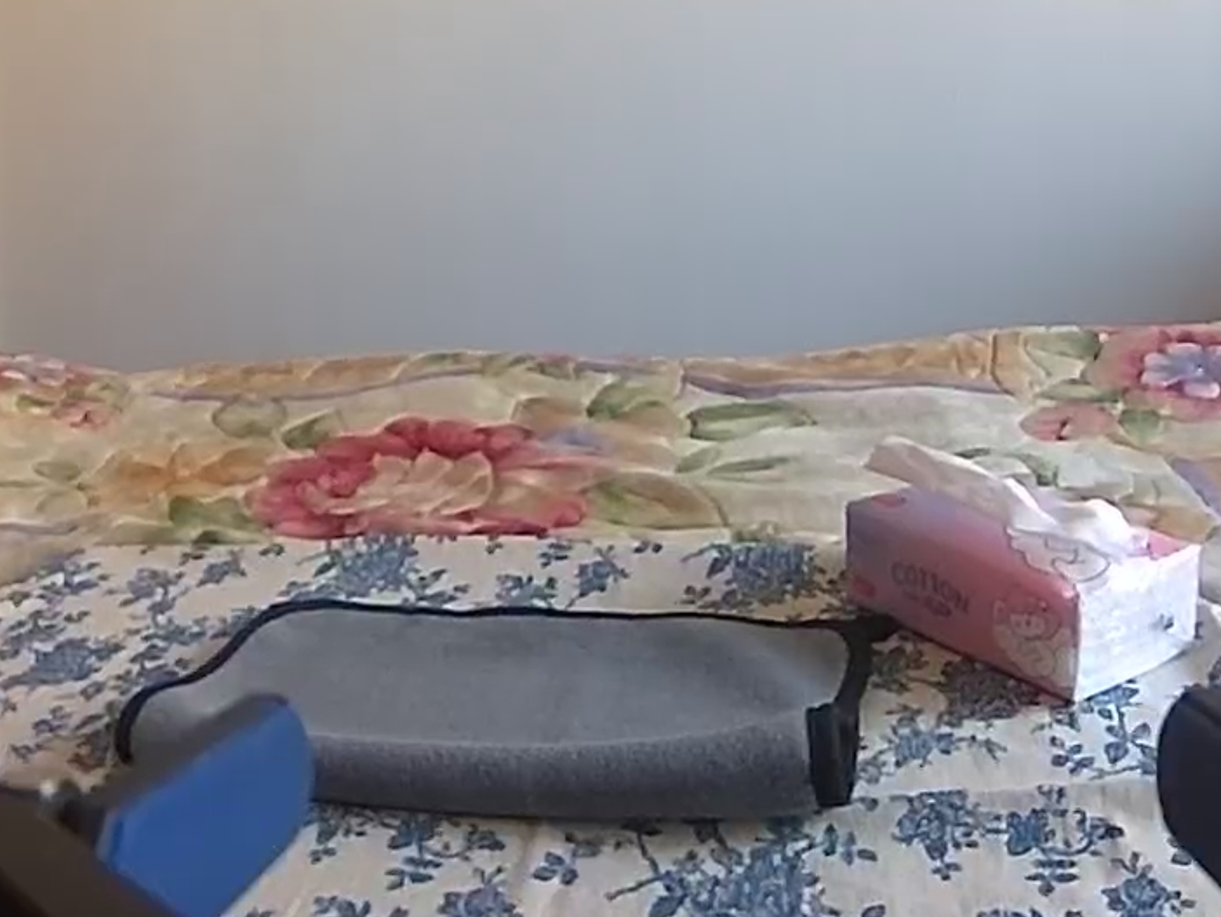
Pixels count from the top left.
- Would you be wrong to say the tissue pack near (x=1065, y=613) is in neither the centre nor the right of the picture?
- yes
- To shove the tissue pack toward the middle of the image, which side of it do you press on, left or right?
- right
